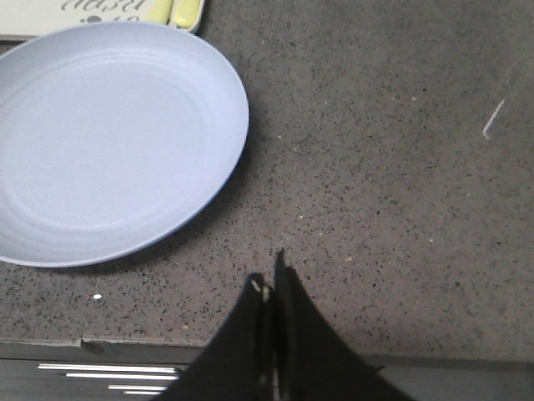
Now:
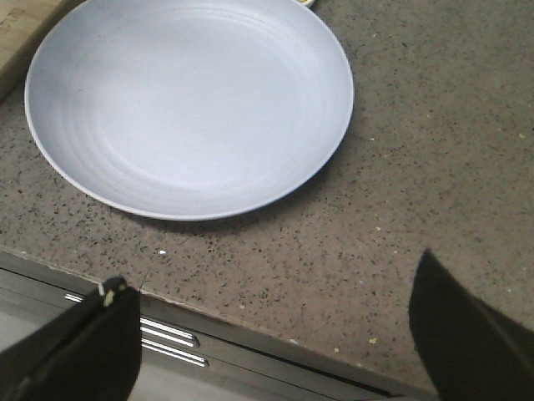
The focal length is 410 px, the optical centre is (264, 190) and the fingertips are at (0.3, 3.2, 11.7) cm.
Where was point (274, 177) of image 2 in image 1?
[192, 195]
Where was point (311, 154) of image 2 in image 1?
[222, 165]
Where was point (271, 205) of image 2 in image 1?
[194, 222]
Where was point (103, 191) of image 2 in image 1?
[24, 254]
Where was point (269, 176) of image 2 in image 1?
[187, 196]
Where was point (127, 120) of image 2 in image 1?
[37, 179]
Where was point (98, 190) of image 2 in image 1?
[19, 254]
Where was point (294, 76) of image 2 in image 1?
[194, 97]
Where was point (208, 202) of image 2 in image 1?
[132, 236]
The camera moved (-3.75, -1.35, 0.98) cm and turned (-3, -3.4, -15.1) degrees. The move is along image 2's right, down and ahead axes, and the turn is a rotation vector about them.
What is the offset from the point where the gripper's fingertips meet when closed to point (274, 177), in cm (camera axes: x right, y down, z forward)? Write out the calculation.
Same point in image 1: (192, 195)
Lens distortion: small
Without the rotation = (192, 195) rotated by (3, 3.4, 15.1) degrees = (220, 158)
Shift in x = 220 - 274 = -54 px
Pixels from centre = 220 - 264 = -44 px
Depth = (focal length * move right - pixels from centre * move ahead) / shift = (410 * (-3.75) - (-44) * 0.98) / (-54) = (-1537.5 - (-43.12)) / (-54) = -1494.38 / (-54) = 27.7 cm
Right of the camera = (x - centre x) * depth / focal length = (274 - 264) * 27.7 / 410 = 0.7 cm
Down from the camera = (y - centre y) * depth / focal length = (177 - 190) * 27.7 / 410 = -0.9 cm
From the fingertips = (right, down, depth) - fingertips = (0.7, -0.9, 27.7) - (0.3, 3.2, 11.7) = (0.4, -4.1, 16.0) cm
Is that point where the fingertips would close? no
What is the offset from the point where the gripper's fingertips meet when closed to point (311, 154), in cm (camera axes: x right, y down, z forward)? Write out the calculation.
Same point in image 1: (222, 165)
Lens distortion: small
Without the rotation = (222, 165) rotated by (3, 3.4, 15.1) degrees = (257, 137)
Shift in x = 257 - 311 = -54 px
Pixels from centre = 257 - 264 = -7 px
Depth = (focal length * move right - pixels from centre * move ahead) / shift = (410 * (-3.75) - (-7) * 0.98) / (-54) = (-1537.5 - (-6.86)) / (-54) = -1530.64 / (-54) = 28.3 cm
Right of the camera = (x - centre x) * depth / focal length = (311 - 264) * 28.3 / 410 = 3.2 cm
Down from the camera = (y - centre y) * depth / focal length = (154 - 190) * 28.3 / 410 = -2.5 cm
From the fingertips = (right, down, depth) - fingertips = (3.2, -2.5, 28.3) - (0.3, 3.2, 11.7) = (2.9, -5.7, 16.6) cm
Is that point where the fingertips would close? no
